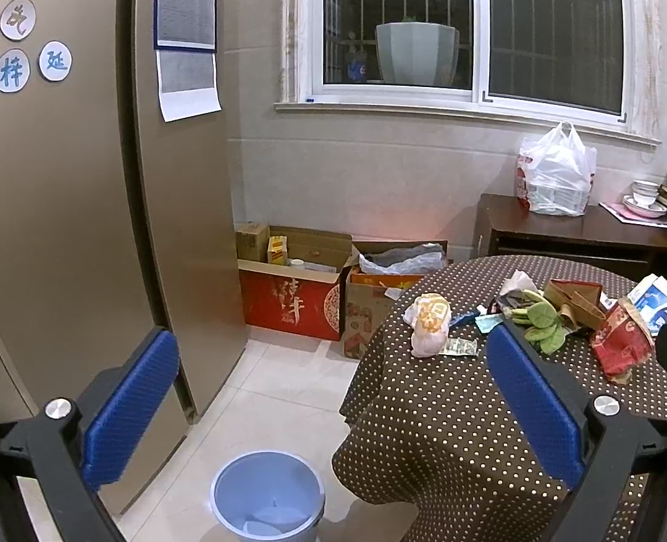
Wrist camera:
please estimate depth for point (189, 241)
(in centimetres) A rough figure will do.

Depth: 104 cm.

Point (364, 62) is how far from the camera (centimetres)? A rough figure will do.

Around 144 cm.

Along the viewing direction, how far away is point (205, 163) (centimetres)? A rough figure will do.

It's roughly 105 cm from the lens.

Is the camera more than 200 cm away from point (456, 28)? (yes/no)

No

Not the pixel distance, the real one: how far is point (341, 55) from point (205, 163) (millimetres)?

Estimated: 829 mm.

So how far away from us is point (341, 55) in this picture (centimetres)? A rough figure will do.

It's about 144 cm away.

